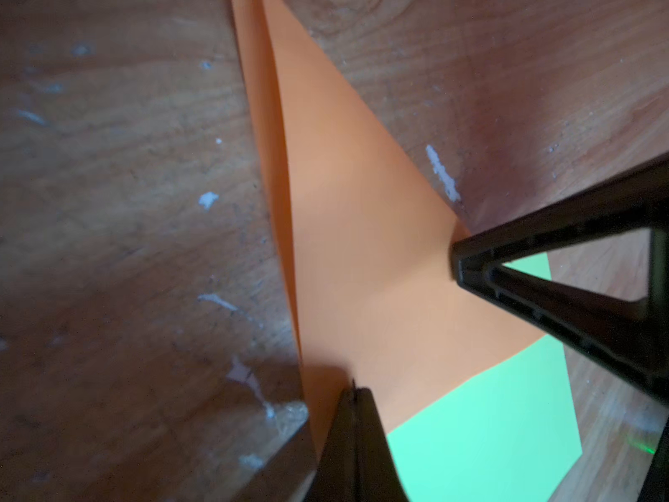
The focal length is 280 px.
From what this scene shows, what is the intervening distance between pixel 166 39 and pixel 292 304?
2.90 inches

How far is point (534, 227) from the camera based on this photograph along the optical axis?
0.299 ft

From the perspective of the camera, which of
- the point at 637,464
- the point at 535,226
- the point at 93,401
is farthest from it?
the point at 637,464

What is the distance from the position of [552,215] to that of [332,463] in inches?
3.70

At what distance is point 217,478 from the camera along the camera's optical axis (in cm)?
8.0

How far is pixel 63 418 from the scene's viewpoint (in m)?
0.067

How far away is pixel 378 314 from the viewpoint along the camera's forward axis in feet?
0.331

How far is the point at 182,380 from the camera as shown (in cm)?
7.6

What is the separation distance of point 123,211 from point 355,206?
6.4cm

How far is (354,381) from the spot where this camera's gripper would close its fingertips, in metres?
0.007

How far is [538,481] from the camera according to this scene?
0.490ft

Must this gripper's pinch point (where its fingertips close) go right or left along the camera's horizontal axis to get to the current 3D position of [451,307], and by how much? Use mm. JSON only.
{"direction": "right", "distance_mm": 43}

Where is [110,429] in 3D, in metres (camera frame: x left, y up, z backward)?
(0.052, -0.039, -0.070)

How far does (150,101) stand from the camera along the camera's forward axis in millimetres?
72

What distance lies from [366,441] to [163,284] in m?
0.063

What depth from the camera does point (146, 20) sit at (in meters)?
0.072

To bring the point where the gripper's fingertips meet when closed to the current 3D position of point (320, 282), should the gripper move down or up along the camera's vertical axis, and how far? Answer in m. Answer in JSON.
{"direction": "up", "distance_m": 0.039}

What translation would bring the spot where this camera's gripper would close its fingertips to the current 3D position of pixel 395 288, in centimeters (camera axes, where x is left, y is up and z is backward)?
(-1.6, 3.5, -0.8)

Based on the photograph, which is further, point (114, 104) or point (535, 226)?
point (535, 226)

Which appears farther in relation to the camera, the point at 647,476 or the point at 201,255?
the point at 647,476

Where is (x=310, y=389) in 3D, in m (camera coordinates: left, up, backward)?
(0.007, -0.041, -0.091)

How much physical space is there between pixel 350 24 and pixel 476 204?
8.6 cm

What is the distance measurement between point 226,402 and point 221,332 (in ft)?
0.061

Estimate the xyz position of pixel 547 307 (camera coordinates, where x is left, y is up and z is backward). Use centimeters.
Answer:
(-8.2, -2.0, -10.3)

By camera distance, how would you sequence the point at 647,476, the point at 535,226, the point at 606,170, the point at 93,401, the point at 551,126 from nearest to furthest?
the point at 93,401
the point at 535,226
the point at 551,126
the point at 606,170
the point at 647,476

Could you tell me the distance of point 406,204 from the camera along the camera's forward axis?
10.6 cm

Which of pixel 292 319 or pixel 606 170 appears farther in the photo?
pixel 606 170
